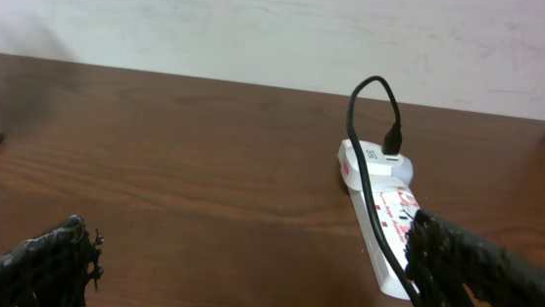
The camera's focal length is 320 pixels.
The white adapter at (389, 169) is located 28.5 centimeters from the end effector's fingertips.
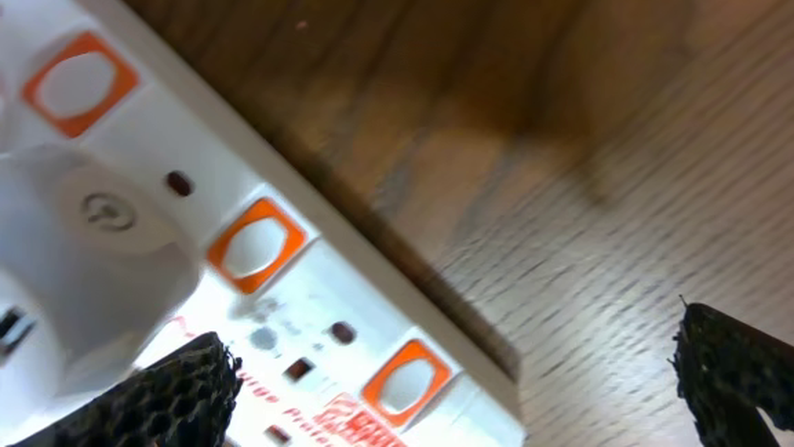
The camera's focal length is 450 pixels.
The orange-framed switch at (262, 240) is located 5.1 centimeters from the end effector's fingertips.
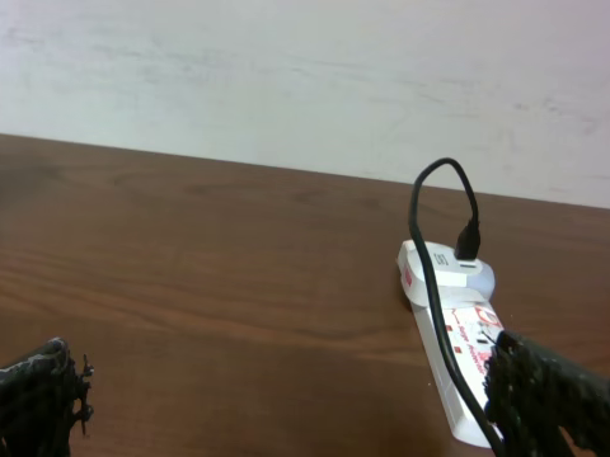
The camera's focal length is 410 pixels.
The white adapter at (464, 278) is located 28.5 centimeters from the end effector's fingertips.
